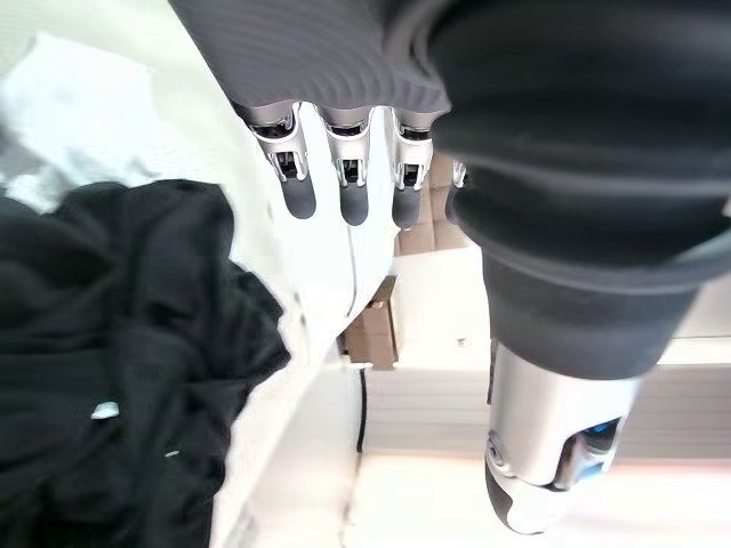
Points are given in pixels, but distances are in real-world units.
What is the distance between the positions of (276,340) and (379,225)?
886 mm

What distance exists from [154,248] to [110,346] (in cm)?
7.7

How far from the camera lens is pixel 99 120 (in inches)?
10.59

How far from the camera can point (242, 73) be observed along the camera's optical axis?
0.241 feet

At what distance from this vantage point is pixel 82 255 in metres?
0.220

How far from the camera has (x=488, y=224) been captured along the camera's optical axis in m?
0.058

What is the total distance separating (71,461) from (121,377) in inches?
2.27

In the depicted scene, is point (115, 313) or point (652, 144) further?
point (115, 313)

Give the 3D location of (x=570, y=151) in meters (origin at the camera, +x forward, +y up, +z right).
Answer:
(0.044, 0.018, 0.024)

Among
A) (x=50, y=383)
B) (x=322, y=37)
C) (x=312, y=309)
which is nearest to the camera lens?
(x=322, y=37)

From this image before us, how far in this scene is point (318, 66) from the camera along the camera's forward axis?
0.227ft

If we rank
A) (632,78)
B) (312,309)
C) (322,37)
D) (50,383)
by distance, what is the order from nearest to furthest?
(632,78), (322,37), (50,383), (312,309)

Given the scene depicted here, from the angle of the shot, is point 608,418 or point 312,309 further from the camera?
point 312,309

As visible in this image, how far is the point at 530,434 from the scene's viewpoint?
0.226ft

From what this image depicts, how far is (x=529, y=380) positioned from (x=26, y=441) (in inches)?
10.76

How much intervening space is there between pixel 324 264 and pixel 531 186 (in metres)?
0.718

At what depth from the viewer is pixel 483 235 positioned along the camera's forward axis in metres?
0.060

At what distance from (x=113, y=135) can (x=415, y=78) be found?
0.314 metres

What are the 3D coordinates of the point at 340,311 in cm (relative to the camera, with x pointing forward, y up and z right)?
(90.7, -4.4, -9.4)

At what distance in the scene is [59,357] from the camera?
0.211m

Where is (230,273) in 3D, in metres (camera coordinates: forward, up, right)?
(0.331, 0.019, -0.138)

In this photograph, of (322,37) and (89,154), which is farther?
(89,154)

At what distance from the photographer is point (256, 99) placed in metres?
0.084
